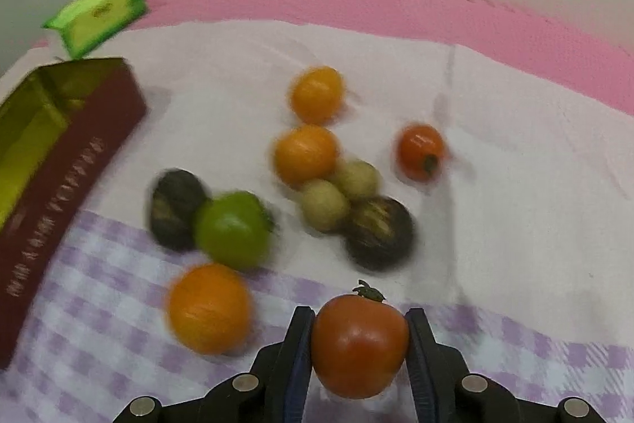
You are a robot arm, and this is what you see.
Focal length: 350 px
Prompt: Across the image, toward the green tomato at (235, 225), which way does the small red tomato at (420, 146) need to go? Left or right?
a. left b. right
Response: a. left

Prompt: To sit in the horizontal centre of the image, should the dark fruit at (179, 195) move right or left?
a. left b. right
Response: b. right

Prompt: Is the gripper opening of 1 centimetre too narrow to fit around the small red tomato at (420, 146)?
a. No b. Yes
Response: b. Yes

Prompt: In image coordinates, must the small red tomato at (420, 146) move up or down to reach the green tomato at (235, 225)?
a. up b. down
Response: b. down

